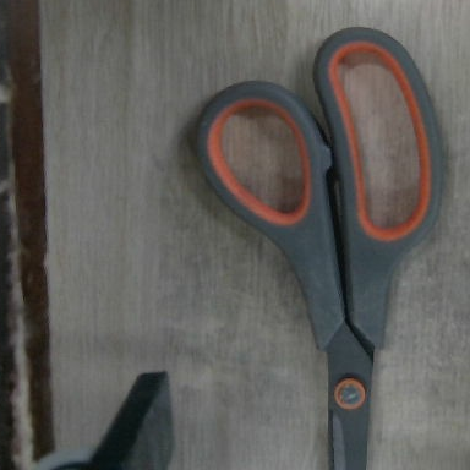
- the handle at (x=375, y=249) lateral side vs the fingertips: right
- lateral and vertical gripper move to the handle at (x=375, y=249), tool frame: 13 millimeters to the right / 32 millimeters up
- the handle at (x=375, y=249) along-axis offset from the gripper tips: 29 millimeters
